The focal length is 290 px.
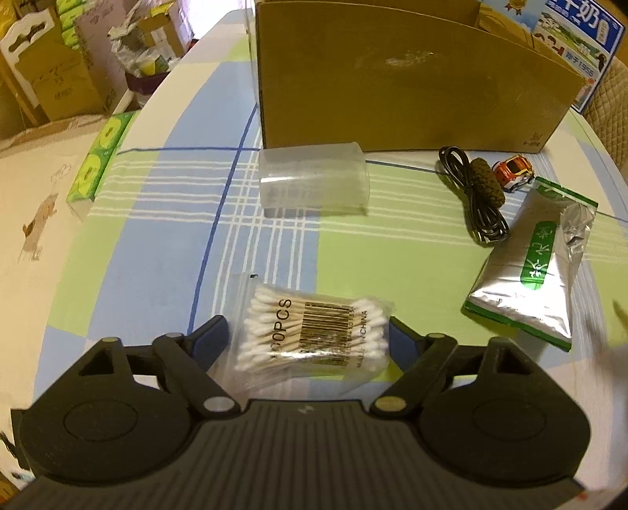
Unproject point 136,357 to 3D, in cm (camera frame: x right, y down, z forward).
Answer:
(-5.7, 3.6, 8.2)

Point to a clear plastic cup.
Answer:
(314,181)

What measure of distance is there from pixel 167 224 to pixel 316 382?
0.145 meters

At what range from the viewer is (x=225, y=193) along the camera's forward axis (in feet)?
0.682

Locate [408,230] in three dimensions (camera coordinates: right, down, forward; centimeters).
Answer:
(7.4, -1.4, 20.1)

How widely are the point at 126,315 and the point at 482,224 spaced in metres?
0.256

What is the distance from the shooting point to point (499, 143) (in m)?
0.242

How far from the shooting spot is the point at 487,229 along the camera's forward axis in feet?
0.610

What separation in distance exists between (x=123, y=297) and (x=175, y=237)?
55 mm

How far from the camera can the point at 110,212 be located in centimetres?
19.5

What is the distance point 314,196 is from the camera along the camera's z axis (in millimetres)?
195

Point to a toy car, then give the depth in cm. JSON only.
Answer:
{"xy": [514, 172], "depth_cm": 22.0}

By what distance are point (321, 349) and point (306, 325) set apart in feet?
0.044

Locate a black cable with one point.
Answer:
[482,212]

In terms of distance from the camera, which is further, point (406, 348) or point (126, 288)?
point (126, 288)

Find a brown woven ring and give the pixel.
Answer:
[484, 179]

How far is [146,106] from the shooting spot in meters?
0.262

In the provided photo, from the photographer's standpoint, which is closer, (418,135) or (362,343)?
(362,343)

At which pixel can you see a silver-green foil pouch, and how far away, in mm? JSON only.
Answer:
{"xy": [526, 283], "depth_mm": 149}

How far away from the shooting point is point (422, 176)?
0.229 metres

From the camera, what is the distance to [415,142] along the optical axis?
9.04 inches

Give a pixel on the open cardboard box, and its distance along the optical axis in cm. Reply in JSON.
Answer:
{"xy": [392, 79], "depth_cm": 16.7}

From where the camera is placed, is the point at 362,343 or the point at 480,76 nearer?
the point at 362,343
